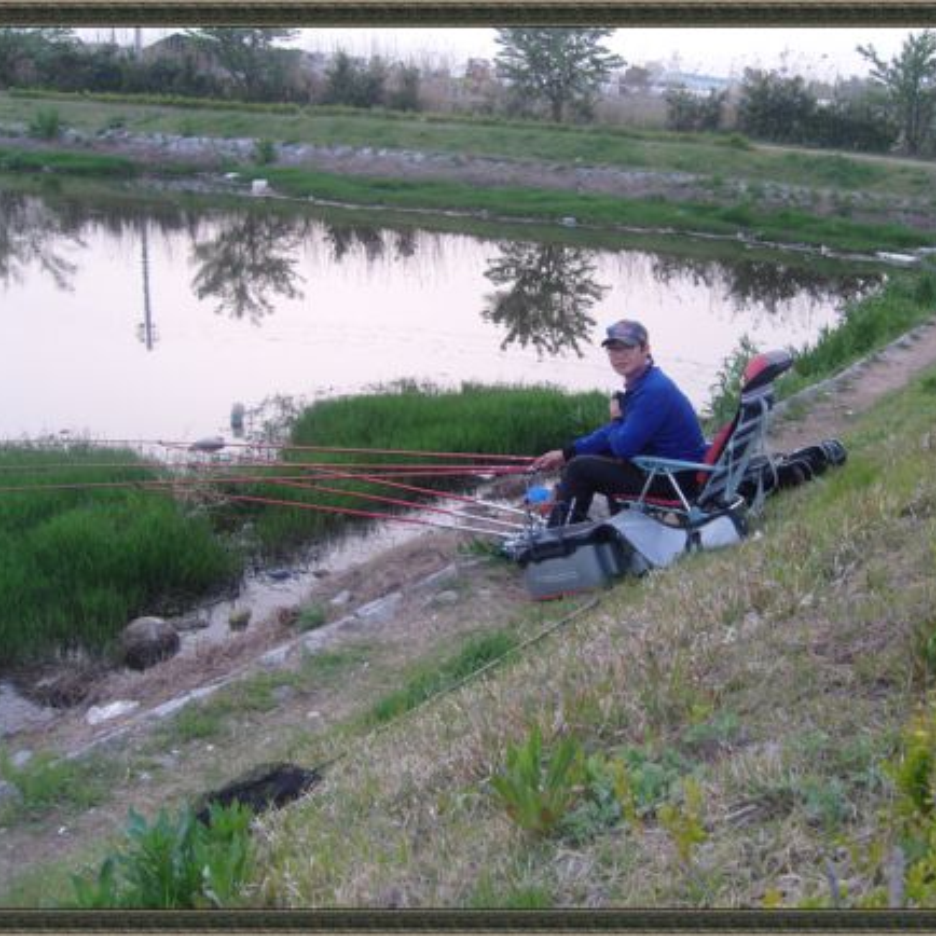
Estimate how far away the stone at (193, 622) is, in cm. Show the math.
Edges: (172, 623), (209, 617)
Real size ≈ 25.5 cm
Size in the image = √((209 - 172)² + (623 - 617)²) = 37 px
Focal length ≈ 1230 px
Depth = focal length · real size / size in the image = 1230 · 25.5 / 37 = 847.7 cm
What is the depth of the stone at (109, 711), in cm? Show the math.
Edges: (85, 717), (139, 703)
Real size ≈ 30.9 cm
Size in the image = √((139 - 85)² + (717 - 703)²) = 56 px
Depth = focal length · real size / size in the image = 1230 · 30.9 / 56 = 678.7 cm
